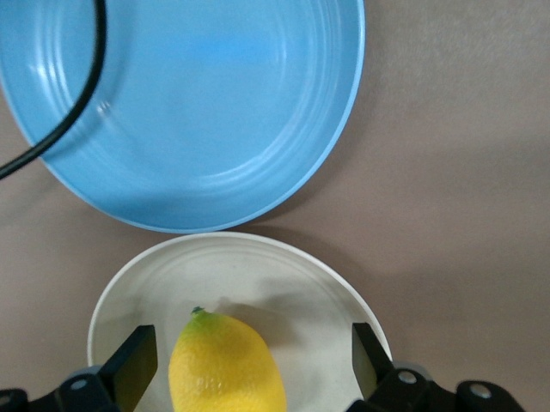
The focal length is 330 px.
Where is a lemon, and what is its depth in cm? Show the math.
Location: (228, 365)
Endpoints: (170, 360), (274, 360)
Apparent size = 274 − 170 = 104 px
Real size ≈ 5.7 cm
Distance from the camera = focal length × real size ÷ apparent size = 330 × 5.7 ÷ 104 = 18.1 cm
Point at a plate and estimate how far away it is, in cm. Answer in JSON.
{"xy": [296, 278], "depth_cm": 19.7}
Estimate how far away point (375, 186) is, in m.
0.195
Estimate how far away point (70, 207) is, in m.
0.218
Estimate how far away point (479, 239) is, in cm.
19.3
